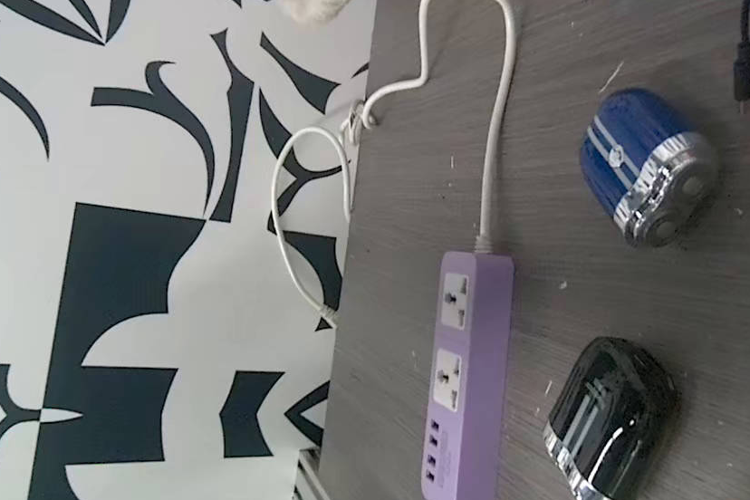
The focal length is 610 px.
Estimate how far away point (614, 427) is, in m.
0.275
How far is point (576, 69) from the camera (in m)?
0.388
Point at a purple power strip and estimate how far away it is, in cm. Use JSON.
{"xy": [475, 283], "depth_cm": 40.6}
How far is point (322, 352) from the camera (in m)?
0.789
